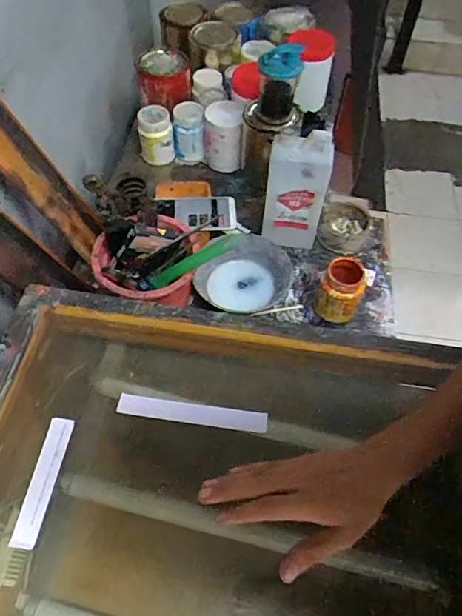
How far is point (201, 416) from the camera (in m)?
0.52
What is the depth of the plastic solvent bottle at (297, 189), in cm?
78.1
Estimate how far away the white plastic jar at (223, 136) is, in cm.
95.3
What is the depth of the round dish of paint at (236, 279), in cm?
77.7
